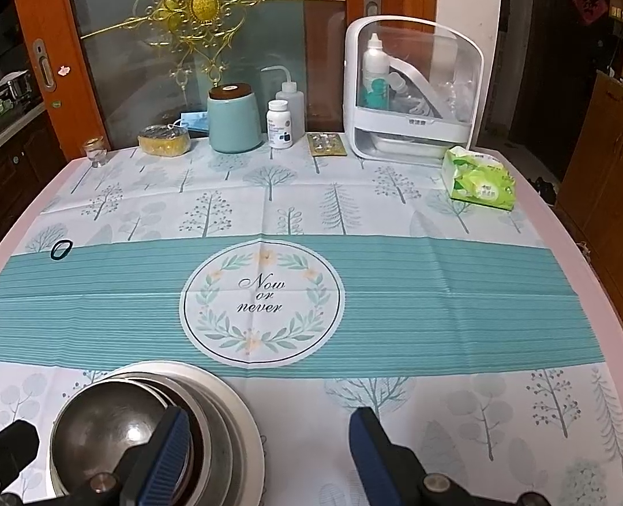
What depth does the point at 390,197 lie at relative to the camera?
1.945ft

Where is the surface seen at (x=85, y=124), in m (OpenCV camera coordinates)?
(-0.552, -0.361, 0.727)

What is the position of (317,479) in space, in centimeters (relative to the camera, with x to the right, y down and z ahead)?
(1.0, 19.7, 26.4)

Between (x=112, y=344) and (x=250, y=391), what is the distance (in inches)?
7.14

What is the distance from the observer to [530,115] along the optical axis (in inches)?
105.32

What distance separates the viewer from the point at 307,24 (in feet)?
2.206

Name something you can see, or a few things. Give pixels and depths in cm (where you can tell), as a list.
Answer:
- small jar [96,152]: 70.0 cm
- sponge [164,141]: 69.2 cm
- tissue pack [480,177]: 57.7 cm
- white organizer box [411,96]: 59.0 cm
- black hair tie [62,249]
- plate [243,443]: 27.0 cm

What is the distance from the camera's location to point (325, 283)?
0.440 metres

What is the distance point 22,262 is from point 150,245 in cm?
26.8

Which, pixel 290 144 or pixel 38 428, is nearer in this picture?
pixel 38 428

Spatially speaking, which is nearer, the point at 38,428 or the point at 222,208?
the point at 38,428

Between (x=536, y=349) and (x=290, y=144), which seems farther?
(x=290, y=144)

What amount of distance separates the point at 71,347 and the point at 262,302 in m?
0.250

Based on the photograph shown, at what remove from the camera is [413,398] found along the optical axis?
0.327 meters

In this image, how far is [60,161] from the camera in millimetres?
1612

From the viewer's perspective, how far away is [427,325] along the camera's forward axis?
397 millimetres

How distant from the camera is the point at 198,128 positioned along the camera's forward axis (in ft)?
2.444

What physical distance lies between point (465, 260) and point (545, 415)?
246mm
